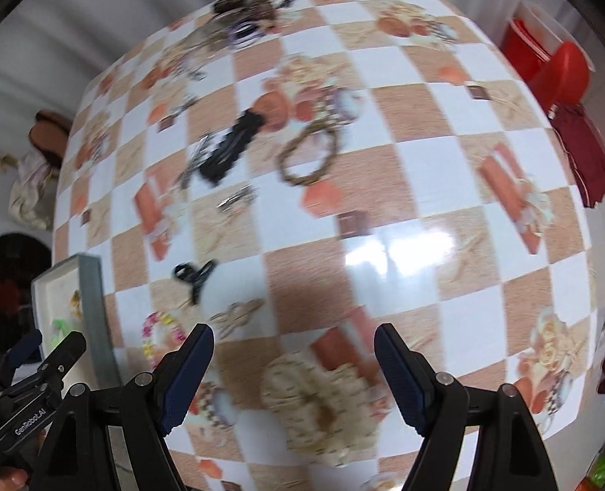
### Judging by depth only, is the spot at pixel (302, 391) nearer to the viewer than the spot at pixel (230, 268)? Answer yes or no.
yes

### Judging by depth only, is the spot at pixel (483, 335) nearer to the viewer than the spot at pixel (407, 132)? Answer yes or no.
yes

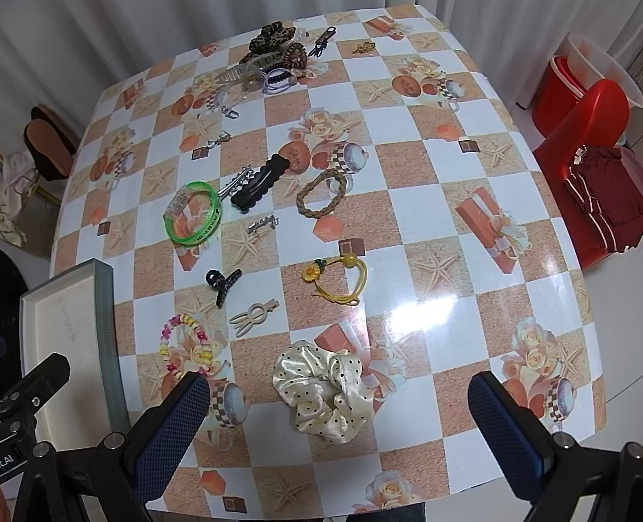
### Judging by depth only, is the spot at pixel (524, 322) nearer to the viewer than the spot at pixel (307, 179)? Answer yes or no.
yes

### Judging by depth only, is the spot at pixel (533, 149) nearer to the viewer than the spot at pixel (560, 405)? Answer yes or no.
no

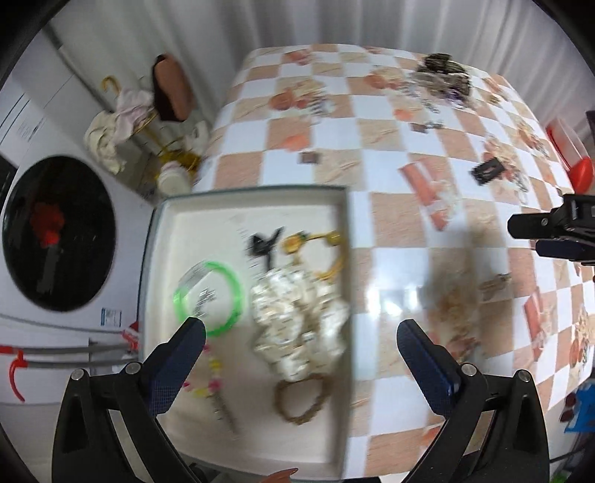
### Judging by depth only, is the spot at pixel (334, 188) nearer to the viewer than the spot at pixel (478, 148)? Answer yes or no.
yes

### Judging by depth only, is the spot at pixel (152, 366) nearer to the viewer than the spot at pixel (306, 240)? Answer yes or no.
yes

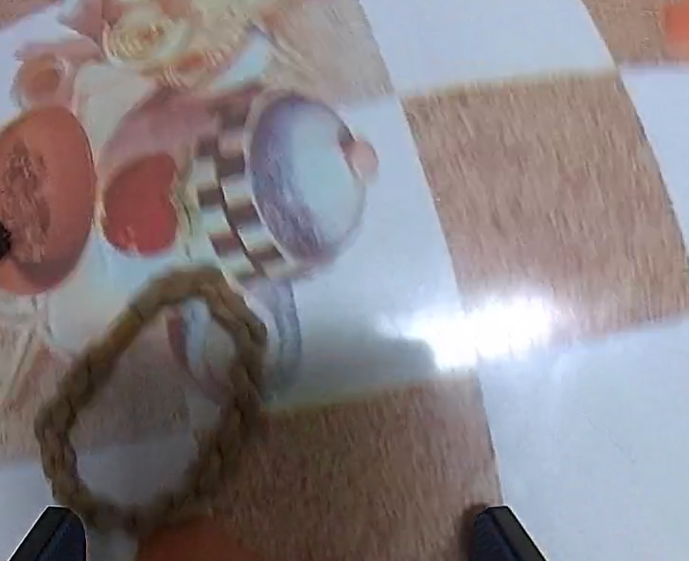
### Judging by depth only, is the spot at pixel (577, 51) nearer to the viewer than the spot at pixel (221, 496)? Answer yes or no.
no

